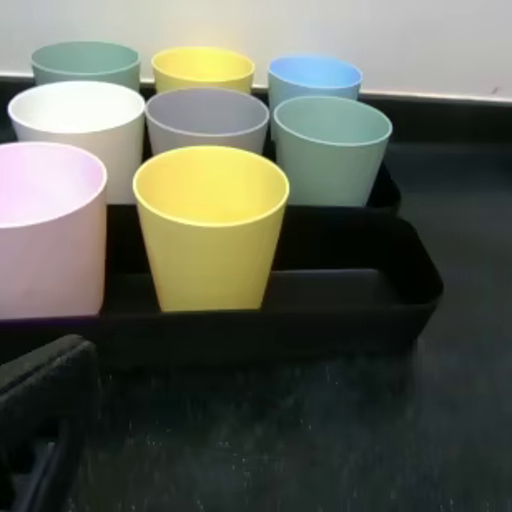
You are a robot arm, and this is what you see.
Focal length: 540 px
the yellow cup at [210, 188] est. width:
6.0 cm
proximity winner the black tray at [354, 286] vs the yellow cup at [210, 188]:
the yellow cup
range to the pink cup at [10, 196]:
26.7 cm
